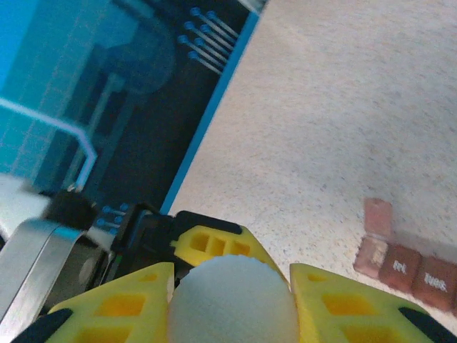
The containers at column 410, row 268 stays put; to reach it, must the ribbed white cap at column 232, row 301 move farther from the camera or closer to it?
farther
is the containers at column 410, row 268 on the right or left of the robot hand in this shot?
right
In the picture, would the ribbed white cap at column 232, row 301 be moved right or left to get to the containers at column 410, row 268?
right
